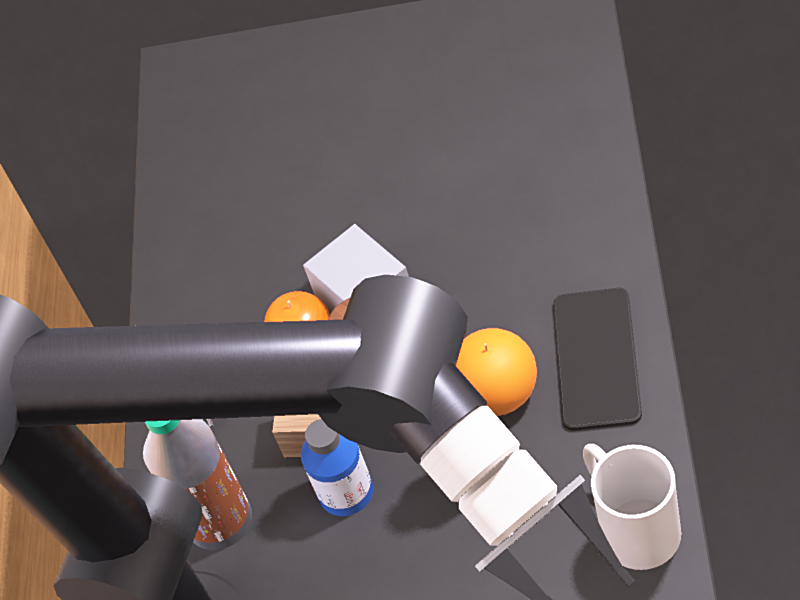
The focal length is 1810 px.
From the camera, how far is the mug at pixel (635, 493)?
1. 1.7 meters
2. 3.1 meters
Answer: 1. 1.7 meters
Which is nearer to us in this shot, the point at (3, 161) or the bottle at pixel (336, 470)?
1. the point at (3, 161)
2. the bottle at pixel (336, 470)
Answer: 2. the bottle at pixel (336, 470)
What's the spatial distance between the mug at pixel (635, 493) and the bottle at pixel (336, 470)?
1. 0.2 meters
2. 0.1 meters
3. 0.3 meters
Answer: 3. 0.3 meters
